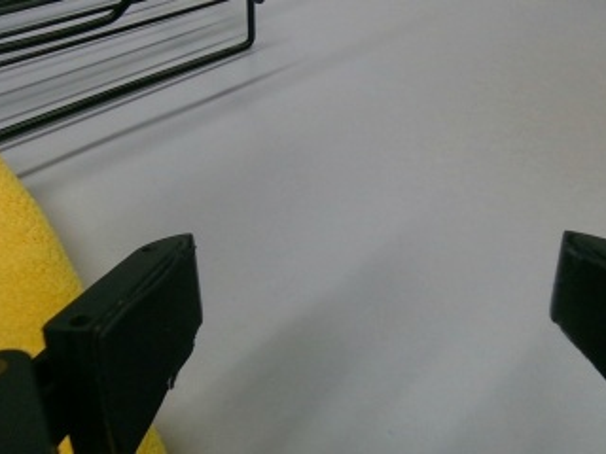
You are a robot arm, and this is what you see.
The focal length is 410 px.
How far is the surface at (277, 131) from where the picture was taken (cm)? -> 20.4 cm.
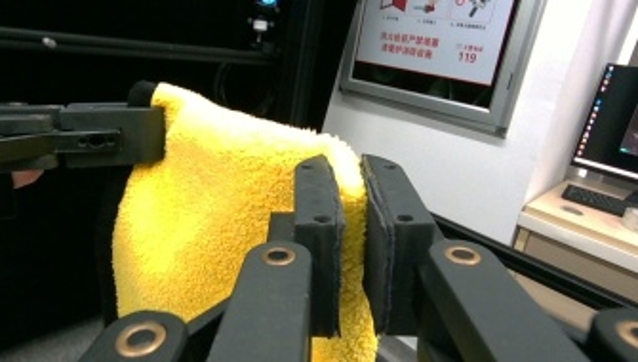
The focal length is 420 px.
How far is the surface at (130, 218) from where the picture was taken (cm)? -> 18.3 cm.
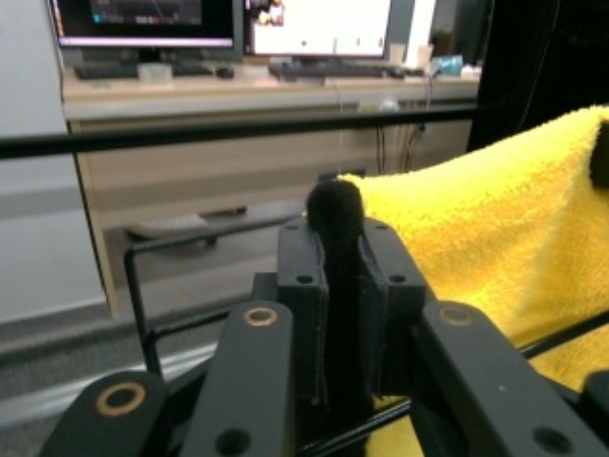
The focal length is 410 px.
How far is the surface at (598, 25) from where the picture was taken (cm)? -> 125.5 cm.
